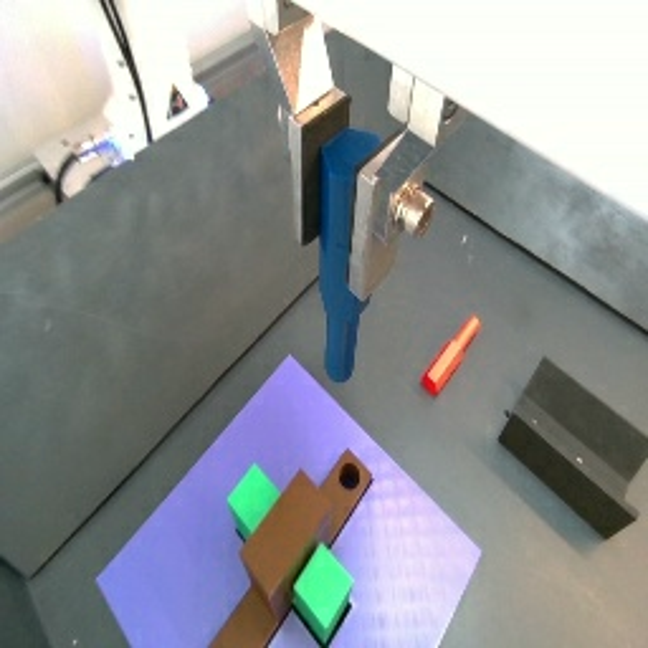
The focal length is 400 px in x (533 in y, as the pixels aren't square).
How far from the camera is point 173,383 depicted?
0.444 meters

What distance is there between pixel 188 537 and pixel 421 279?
385mm

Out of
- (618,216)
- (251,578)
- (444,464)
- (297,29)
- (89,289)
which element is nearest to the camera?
(297,29)

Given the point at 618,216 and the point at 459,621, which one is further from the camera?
the point at 618,216

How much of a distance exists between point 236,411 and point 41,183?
0.537 metres

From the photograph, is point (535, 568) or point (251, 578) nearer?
point (251, 578)

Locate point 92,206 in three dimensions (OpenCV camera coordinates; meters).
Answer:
(-0.226, -0.091, 0.397)

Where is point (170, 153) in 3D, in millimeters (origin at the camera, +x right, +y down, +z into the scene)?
(-162, -145, 439)

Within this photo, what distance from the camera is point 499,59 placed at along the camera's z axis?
0.222ft

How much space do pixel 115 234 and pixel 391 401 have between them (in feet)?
1.090

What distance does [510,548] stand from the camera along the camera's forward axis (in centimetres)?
38.8

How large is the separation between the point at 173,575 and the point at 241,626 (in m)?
0.068

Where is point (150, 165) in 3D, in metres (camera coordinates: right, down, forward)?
(-0.180, -0.131, 0.427)

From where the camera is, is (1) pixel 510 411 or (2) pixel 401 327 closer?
(1) pixel 510 411

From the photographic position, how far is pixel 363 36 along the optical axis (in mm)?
84

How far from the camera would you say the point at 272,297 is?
512mm

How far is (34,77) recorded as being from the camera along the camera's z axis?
72.0cm

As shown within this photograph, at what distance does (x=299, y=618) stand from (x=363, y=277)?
0.257 meters

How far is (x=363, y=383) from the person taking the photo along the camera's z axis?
1.569 ft

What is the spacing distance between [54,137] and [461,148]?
77.1 cm

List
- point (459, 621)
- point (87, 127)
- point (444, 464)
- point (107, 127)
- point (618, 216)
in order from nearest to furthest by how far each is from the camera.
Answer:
point (459, 621), point (444, 464), point (618, 216), point (107, 127), point (87, 127)

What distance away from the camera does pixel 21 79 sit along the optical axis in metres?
0.708

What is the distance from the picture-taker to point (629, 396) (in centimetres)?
46.7
